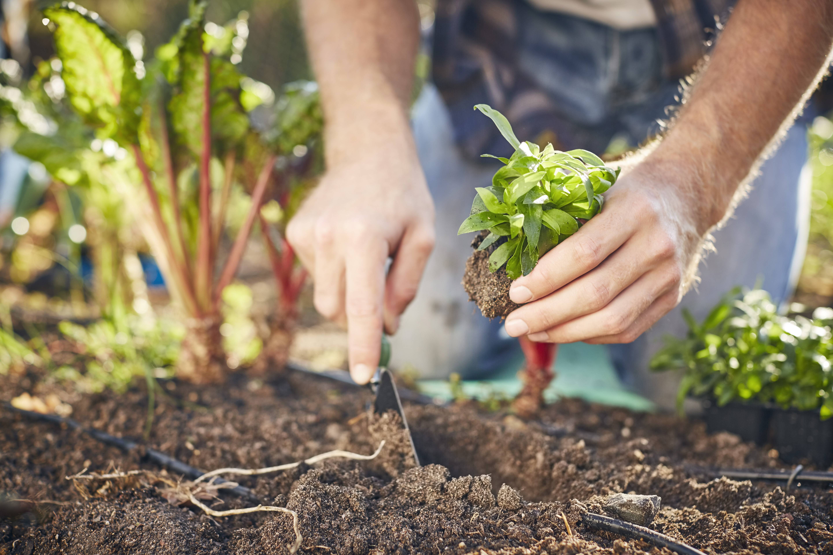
**Measure longest side of the clump of soil at pixel (487, 281).
A) 61 mm
B) 88 mm**
A)

**Kindly provide the distance between the garden trowel at pixel (389, 393) and the thin root on soil at pixel (294, 464).
A) 194 mm
B) 95 mm
C) 394 mm**
B)

**Could you check which is nearer to the camera, the thin root on soil at pixel (294, 464) or the small stone at pixel (634, 507)?
A) the thin root on soil
B) the small stone**
B)

**Which is closest to the camera between the garden trowel at pixel (389, 393) and the clump of soil at pixel (487, 281)?
A) the clump of soil
B) the garden trowel**
A)

**Could you tell me how far apart the small stone at pixel (634, 507) and the clump of soil at pixel (487, 281) really are?
A) 91 mm
B) 181 mm
C) 23 mm
D) 46 mm**
B)

